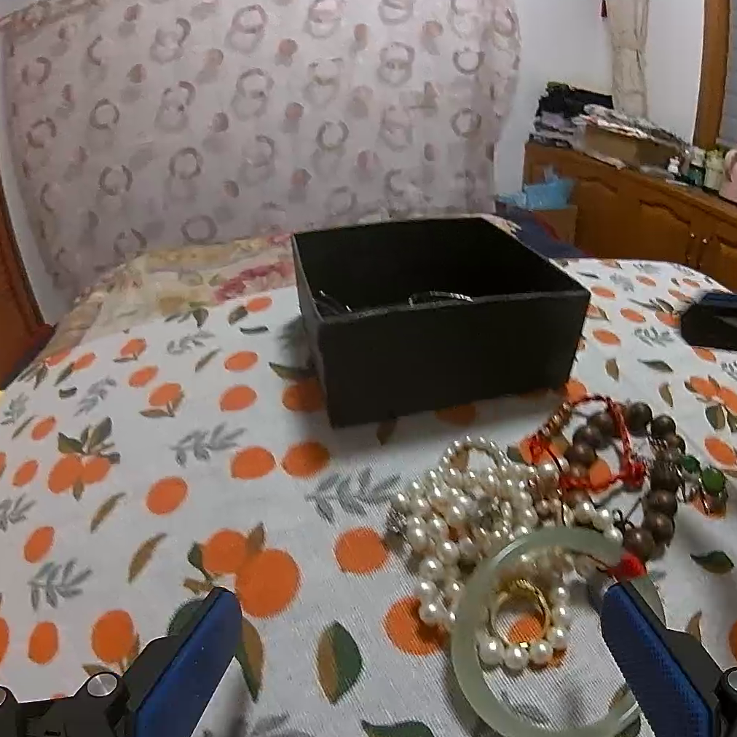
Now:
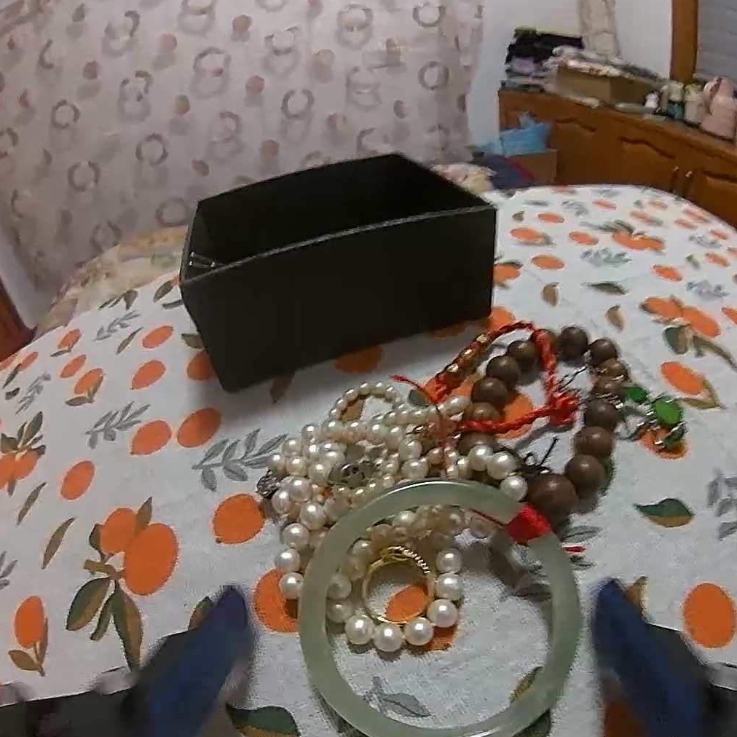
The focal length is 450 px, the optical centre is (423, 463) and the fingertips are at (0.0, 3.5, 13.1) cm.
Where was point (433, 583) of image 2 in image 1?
[549, 612]
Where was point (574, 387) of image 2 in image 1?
[642, 455]
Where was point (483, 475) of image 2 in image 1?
[588, 526]
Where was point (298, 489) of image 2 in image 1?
[436, 528]
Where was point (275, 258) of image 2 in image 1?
[402, 314]
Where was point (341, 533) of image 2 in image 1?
[487, 570]
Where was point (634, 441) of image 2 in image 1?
[688, 503]
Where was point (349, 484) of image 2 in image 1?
[484, 527]
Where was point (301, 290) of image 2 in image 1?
[423, 347]
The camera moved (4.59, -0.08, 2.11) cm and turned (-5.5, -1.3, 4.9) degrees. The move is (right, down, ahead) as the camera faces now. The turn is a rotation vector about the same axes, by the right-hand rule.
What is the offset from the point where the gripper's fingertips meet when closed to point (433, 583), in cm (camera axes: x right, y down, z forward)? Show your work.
In image 1: (549, 612)
Lens distortion: too large to triangulate
Depth by eye ≈ 12.2 cm
Right of the camera = (x - centre x) × depth / focal length = (433 - 423) × 12.2 / 450 = 0.3 cm
Down from the camera = (y - centre y) × depth / focal length = (583 - 463) × 12.2 / 450 = 3.3 cm
From the fingertips = (right, down, depth) - fingertips = (0.3, 3.3, 12.2) - (0.0, 3.5, 13.1) = (0.3, -0.2, -0.9) cm
Is that point where the fingertips would close? yes
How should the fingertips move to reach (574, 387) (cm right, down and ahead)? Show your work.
In image 1: (642, 455)
Lens distortion: too large to triangulate
Depth by eye ≈ 17.3 cm
Right of the camera ≈ 6.1 cm
Down from the camera ≈ -3.1 cm
From the fingertips = (right, down, depth) - fingertips = (6.1, -3.1, 17.3) - (0.0, 3.5, 13.1) = (6.1, -6.6, 4.2) cm
Is that point where the fingertips would close? no
